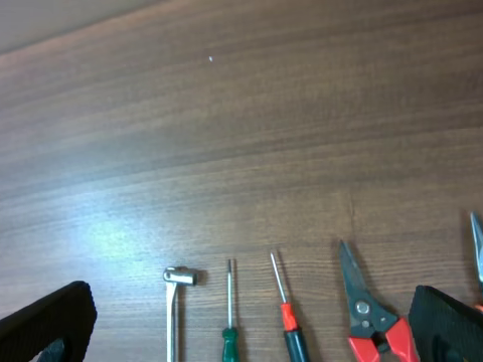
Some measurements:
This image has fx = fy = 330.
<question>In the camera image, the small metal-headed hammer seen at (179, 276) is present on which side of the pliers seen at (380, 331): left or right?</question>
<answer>left</answer>
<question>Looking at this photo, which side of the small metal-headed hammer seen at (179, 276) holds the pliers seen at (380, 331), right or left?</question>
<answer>right</answer>
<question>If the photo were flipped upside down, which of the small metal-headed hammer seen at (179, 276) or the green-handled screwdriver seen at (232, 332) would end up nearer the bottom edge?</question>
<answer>the small metal-headed hammer</answer>
